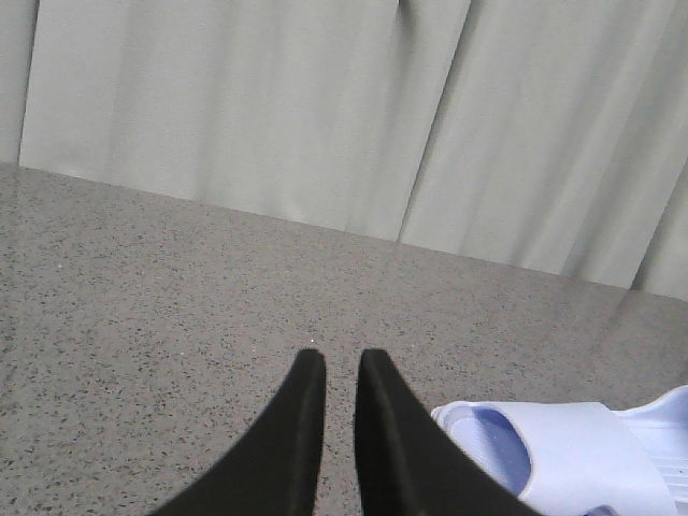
**Please compute the straight-line distance between the surface at (176, 176) and the surface at (284, 232). A rough figure will do.**
around 13 cm

**How far back from the lens is the surface at (176, 176)? A rough figure will do.**
around 59 cm

**How far into the scene is the surface at (95, 398), counting from the camera? A rough figure will do.**
around 30 cm

**What's the distance to the surface at (185, 297) from the camera position? A rough figure will do.**
around 42 cm

